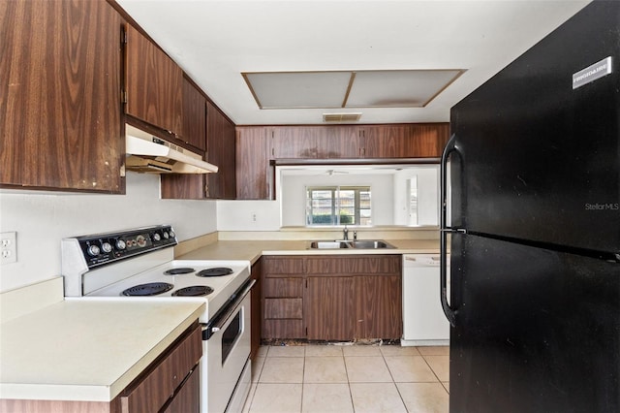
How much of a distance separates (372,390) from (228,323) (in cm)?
123

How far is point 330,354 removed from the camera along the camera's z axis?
248 cm

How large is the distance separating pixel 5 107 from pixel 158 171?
1014 millimetres

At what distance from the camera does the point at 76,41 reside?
918 mm

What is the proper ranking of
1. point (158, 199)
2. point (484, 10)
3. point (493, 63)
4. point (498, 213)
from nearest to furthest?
point (498, 213)
point (484, 10)
point (493, 63)
point (158, 199)

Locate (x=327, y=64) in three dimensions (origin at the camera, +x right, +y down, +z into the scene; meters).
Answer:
(0.10, -0.79, 1.61)

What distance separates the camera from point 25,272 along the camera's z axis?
1086 millimetres

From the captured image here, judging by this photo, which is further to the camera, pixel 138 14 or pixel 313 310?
pixel 313 310

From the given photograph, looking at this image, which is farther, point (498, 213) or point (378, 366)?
point (378, 366)

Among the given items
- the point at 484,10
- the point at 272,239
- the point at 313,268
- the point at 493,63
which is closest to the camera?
the point at 484,10

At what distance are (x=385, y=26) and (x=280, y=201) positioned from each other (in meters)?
2.14

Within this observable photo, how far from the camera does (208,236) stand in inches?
112

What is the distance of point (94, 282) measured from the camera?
1.32 meters

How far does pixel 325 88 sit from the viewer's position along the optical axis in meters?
1.94

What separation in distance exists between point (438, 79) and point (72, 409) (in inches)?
86.6

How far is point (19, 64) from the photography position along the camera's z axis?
29.5 inches

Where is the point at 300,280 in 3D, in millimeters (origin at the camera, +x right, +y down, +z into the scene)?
(-83, 671, 2600)

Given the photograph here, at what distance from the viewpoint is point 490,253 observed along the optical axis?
1.02 metres

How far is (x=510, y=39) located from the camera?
1.39m

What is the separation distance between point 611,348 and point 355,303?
6.80 feet

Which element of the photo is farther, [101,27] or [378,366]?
[378,366]

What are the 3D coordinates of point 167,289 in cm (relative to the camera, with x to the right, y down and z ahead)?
(-71, 41, 143)

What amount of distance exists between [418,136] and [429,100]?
2.11 feet
